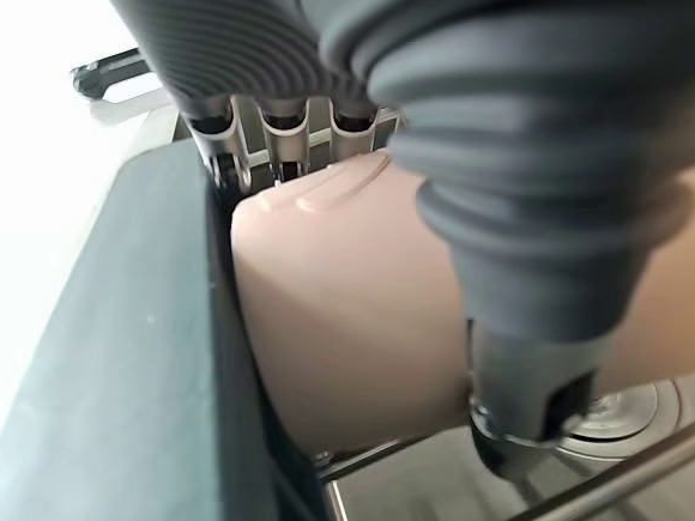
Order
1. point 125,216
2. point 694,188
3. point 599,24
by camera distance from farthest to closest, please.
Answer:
point 125,216, point 694,188, point 599,24

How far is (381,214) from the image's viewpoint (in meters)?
0.08

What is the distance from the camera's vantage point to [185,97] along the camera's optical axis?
9.4 cm

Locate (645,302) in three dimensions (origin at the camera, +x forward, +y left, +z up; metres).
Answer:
(0.078, -0.062, -0.009)

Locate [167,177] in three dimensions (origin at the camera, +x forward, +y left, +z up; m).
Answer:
(0.125, 0.060, 0.027)

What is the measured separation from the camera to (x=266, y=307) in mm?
86

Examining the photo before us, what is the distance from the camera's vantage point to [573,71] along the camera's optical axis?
4.3 cm

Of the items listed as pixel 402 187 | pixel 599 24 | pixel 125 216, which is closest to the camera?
pixel 599 24

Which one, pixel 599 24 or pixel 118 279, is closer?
pixel 599 24

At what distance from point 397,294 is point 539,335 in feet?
0.09

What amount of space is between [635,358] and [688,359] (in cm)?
1.3

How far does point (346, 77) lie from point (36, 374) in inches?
3.11

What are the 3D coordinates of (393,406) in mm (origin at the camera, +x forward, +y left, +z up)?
(89, -11, -35)

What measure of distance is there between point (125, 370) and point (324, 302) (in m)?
0.04

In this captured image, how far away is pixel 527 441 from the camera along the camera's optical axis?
81mm

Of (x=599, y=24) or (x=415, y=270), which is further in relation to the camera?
(x=415, y=270)

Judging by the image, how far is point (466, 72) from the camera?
0.158ft

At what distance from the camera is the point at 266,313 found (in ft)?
0.28

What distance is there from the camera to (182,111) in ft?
0.34

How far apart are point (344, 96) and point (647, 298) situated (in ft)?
0.26

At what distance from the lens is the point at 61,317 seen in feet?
0.26

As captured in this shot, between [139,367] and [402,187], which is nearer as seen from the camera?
[139,367]

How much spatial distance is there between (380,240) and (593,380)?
0.05 m
